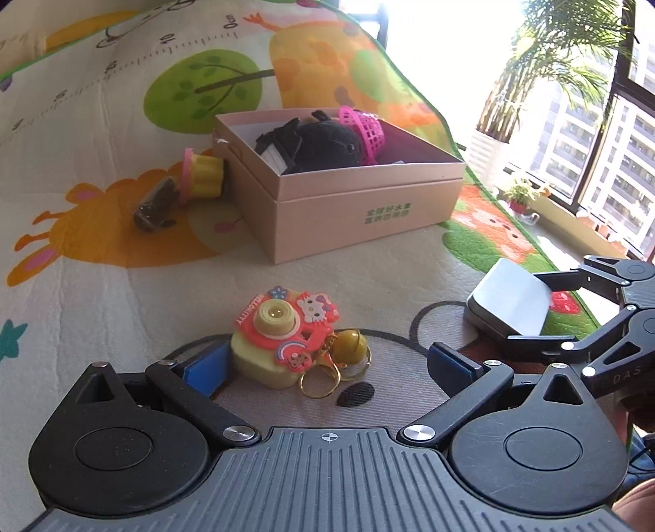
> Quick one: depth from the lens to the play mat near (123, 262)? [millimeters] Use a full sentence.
The play mat near (123, 262) is at a depth of 199 millimeters.
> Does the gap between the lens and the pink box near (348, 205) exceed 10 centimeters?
Yes
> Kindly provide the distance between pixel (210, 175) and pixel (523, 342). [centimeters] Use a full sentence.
The straight-line distance between pixel (210, 175) and pixel (523, 342) is 28.2 centimeters.
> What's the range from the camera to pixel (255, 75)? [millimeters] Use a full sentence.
The distance between the lens and pixel (255, 75) is 353 millimeters.
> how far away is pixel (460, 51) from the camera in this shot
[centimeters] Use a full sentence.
Pixel (460, 51) has a depth from the camera of 184.5 centimeters.
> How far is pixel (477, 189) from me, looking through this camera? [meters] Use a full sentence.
The z-distance from the camera to pixel (477, 189) is 0.419 meters.
